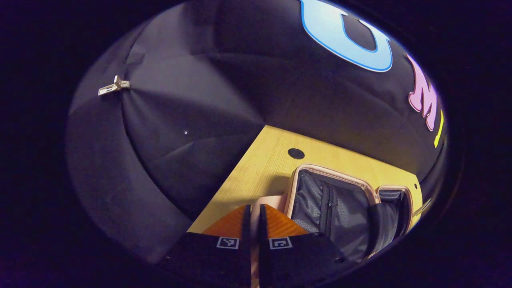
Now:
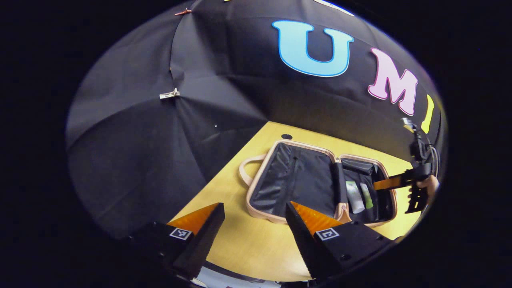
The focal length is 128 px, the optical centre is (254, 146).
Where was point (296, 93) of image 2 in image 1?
[320, 86]
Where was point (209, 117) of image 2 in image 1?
[175, 120]
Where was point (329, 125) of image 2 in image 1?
[352, 138]
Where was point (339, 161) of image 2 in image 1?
[378, 199]
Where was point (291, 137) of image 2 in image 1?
[303, 154]
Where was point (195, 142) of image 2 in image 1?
[156, 159]
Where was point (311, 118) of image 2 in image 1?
[331, 126]
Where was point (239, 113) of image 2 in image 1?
[222, 114]
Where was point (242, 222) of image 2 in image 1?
out of view
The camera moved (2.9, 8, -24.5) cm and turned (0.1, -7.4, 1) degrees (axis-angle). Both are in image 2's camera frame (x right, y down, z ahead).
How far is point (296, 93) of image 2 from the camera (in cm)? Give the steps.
In image 1: (320, 86)
Lens distortion: too large to triangulate
Depth by eye ≈ 51.1 cm
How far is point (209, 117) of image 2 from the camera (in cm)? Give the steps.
In image 1: (175, 120)
Lens distortion: too large to triangulate
Depth by eye ≈ 61.0 cm
